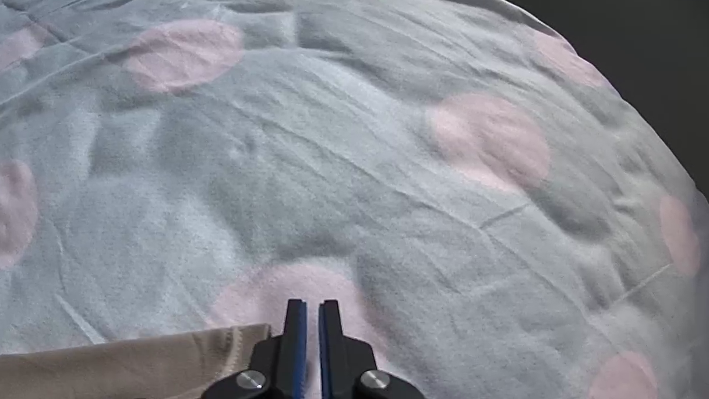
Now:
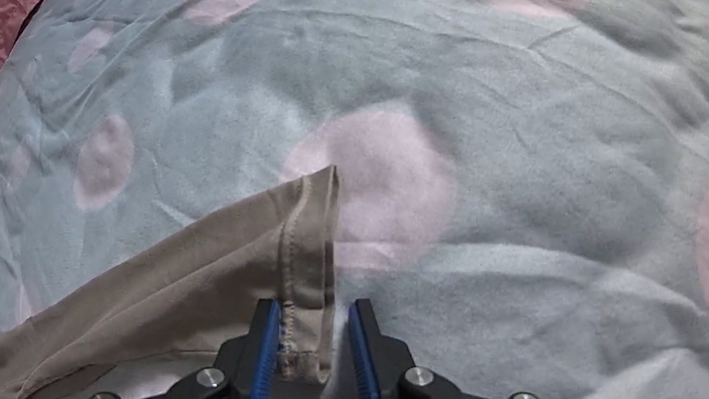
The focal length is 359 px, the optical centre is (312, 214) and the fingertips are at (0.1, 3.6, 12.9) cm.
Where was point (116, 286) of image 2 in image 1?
[10, 377]
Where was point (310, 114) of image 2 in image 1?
[246, 252]
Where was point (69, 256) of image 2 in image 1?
out of view
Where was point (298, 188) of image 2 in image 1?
[227, 340]
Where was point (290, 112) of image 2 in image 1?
[224, 243]
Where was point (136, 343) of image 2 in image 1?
out of view
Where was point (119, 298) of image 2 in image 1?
[14, 393]
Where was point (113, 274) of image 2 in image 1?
[6, 362]
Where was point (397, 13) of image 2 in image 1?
[360, 155]
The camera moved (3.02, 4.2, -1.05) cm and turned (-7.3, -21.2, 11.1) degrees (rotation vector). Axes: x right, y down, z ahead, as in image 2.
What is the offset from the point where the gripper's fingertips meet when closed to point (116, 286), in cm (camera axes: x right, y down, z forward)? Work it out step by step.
Match in image 1: (10, 377)
Lens distortion: too large to triangulate
Estimated depth ≈ 16.1 cm
Right of the camera ≈ -10.1 cm
Down from the camera ≈ 3.7 cm
Offset = (right, down, depth) − fingertips = (-10.1, 3.7, 16.1) − (0.1, 3.6, 12.9) = (-10.2, 0.1, 3.2) cm
Is that point where the fingertips would close? no
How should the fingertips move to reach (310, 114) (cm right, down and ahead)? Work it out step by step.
Match in image 1: (246, 252)
Lens distortion: small
With the camera's turn undone = (246, 252) rotated by (7.3, 21.2, -11.1) degrees = (384, 205)
Shift in y = 205 − 114 = 91 px
Pixels from centre = 205 − 214 = -9 px
Depth = (focal length × move down − pixels from centre × move ahead) ÷ shift = (359 × 4.2 − (-9) × (-1.05)) ÷ 91 = (1507.8 − 9.45) ÷ 91 = 1498.35 ÷ 91 = 16.5 cm
Right of the camera = (x − centre x) × depth ÷ focal length = (310 − 312) × 16.5 ÷ 359 = -0.1 cm
Down from the camera = (y − centre y) × depth ÷ focal length = (114 − 214) × 16.5 ÷ 359 = -4.6 cm
Offset = (right, down, depth) − fingertips = (-0.1, -4.6, 16.5) − (0.1, 3.6, 12.9) = (-0.2, -8.2, 3.6) cm
Is that point where the fingertips would close? no
